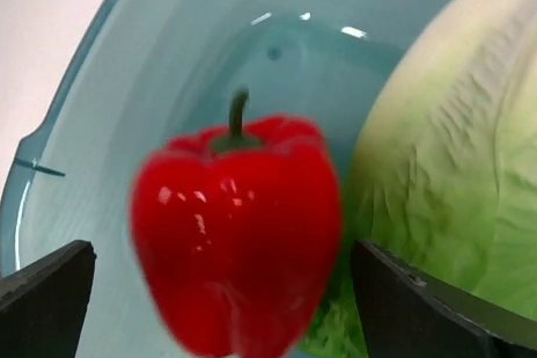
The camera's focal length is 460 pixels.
Prompt: How far should the end effector advance along its axis to be level with the cabbage located at (487, 173)? Answer in a sentence.
Response: Looking down the gripper's axis, the fingertips are behind the cabbage located at (487, 173) by 1.7cm.

Prompt: How much space is there between your fingertips and the translucent teal bin located at (88, 150)? Answer in a sentence.
Response: The distance from the fingertips to the translucent teal bin located at (88, 150) is 9.3cm.

Prompt: Which direction, left or right, aligns the end effector with the cabbage located at (487, 173)? Answer in a sentence.
Response: The cabbage located at (487, 173) is positioned to the gripper's right.

Prompt: how far left-right is the small red plastic pepper located at (235, 236) relative to the hand
Answer in a sentence.
Response: Laterally, the small red plastic pepper located at (235, 236) lies away from the gripper tips by 0.5cm right.

